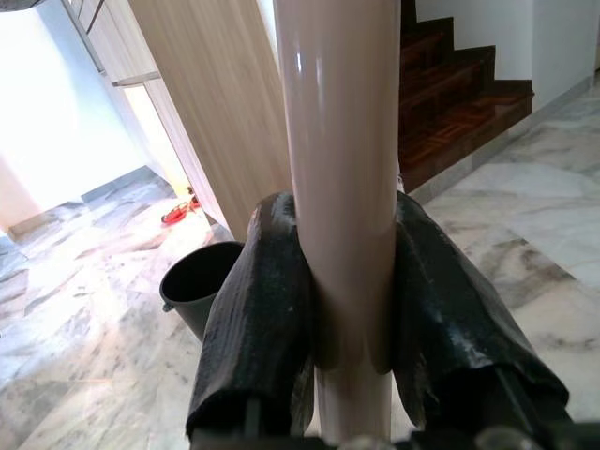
[request] The spot at pixel [85, 325] — depth, in mm?
[reply] About 1560 mm
[request] Does the spot at pixel [190, 157] or the spot at pixel [93, 422] sit farther from the camera?
[reply] The spot at pixel [190, 157]
[request] How far does the camera sit from the spot at pixel [98, 405], in mm?
[reply] About 1166 mm
[request] By how much does the camera's distance to the spot at pixel [160, 34] exceed its distance to the spot at pixel [563, 325], in mm?
[reply] About 330 mm
